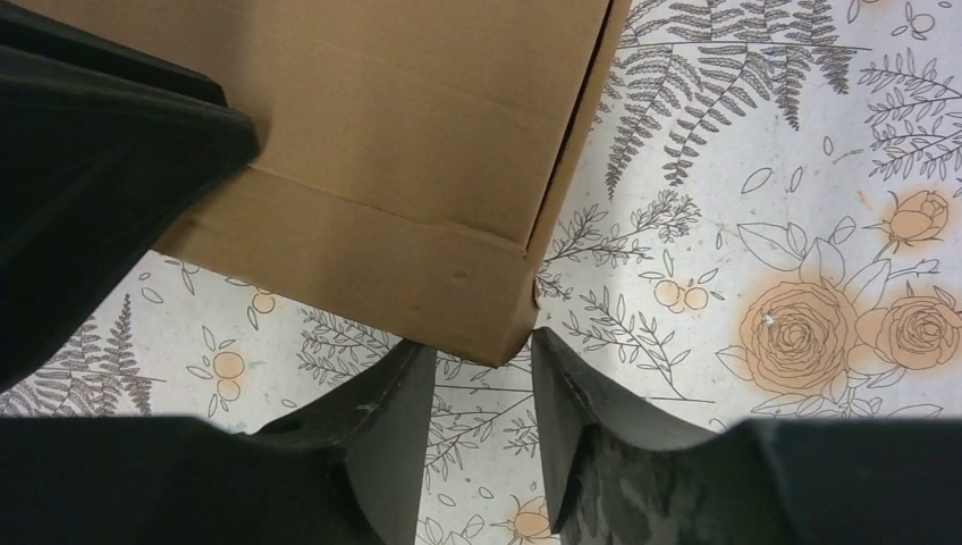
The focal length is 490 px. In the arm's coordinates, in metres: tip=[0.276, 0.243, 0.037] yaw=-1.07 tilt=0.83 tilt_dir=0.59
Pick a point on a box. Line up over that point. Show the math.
Box: pixel (419, 101)
Spot straight below the gripper: (483, 338)
Gap right in the image: about -0.015 m
Gap up in the image: about 0.066 m
Image right, in the arm's axes = (cos(yaw), sin(yaw)) = (cos(-1.07), sin(-1.07)) = (0.480, -0.877)
Image up, in the arm's axes = (-sin(yaw), cos(yaw)) = (0.877, 0.480)
Move = gap right * image right + gap up * image up = -0.015 * (0.480, -0.877) + 0.066 * (0.877, 0.480) = (0.051, 0.045) m
Target = tip + move = (0.276, 0.243) + (0.051, 0.045) = (0.327, 0.288) m
Length of the move = sqrt(0.051^2 + 0.045^2) = 0.068 m
Lined up before the move (within 0.02 m)? 0.068 >= 0.02, so no
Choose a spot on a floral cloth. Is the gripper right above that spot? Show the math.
Floral cloth: pixel (750, 277)
Spot straight below the gripper: (483, 338)
Gap right in the image: about 0.092 m
Gap up in the image: about 0.017 m
Image right, in the arm's axes = (cos(yaw), sin(yaw)) = (cos(-1.07), sin(-1.07)) = (0.480, -0.877)
Image up, in the arm's axes = (-sin(yaw), cos(yaw)) = (0.877, 0.480)
Move = gap right * image right + gap up * image up = 0.092 * (0.480, -0.877) + 0.017 * (0.877, 0.480) = (0.059, -0.073) m
Target = tip + move = (0.276, 0.243) + (0.059, -0.073) = (0.335, 0.170) m
Length of the move = sqrt(0.059^2 + (-0.073)^2) = 0.094 m
Lined up (within 0.02 m)? 0.094 >= 0.02, so no
